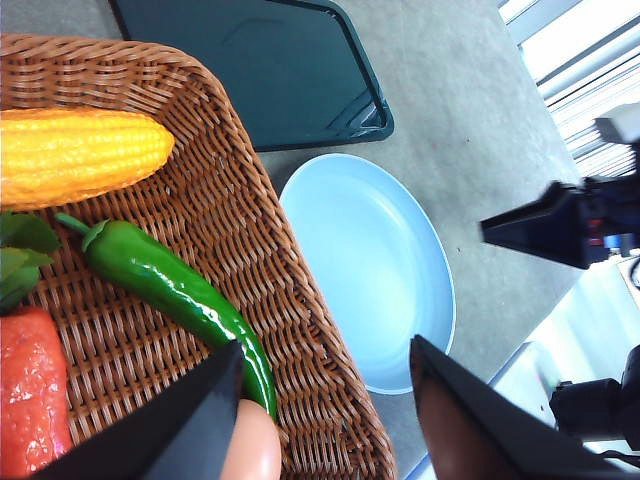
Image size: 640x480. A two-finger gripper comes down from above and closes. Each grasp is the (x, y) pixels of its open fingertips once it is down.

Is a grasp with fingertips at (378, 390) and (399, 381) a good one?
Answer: No

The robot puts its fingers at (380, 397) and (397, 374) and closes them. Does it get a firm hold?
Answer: No

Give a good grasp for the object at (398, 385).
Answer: [[383, 366], [395, 404]]

